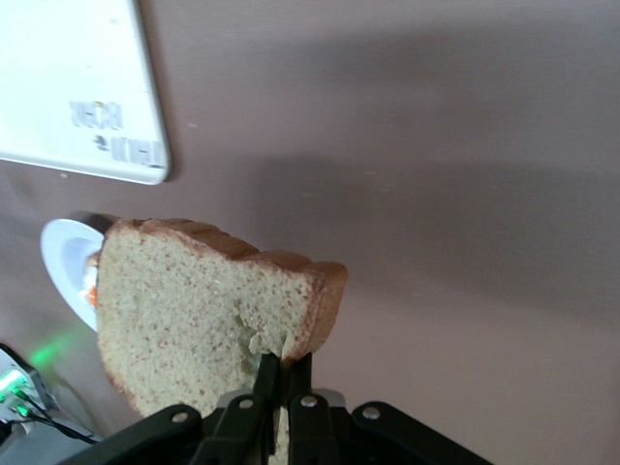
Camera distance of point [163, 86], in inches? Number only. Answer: 14.2
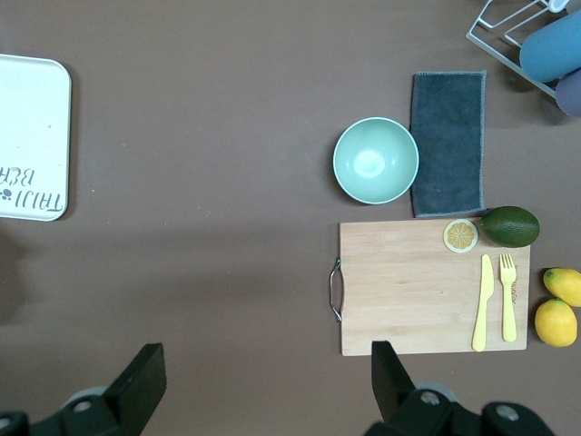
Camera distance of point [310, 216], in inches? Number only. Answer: 23.7
